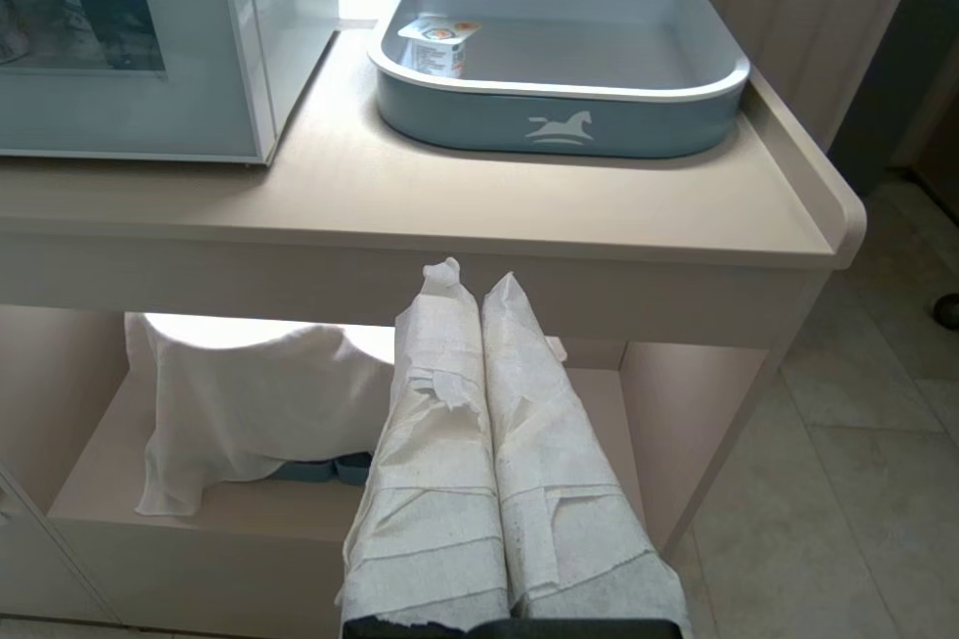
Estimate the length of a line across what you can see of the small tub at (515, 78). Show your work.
Physical size ≈ 31.1 cm
Edges: (380, 78), (747, 78)
Size in pixels = 747 - 380 = 367 px
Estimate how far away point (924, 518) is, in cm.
131.7
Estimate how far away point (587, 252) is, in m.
0.463
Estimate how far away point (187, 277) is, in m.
0.515
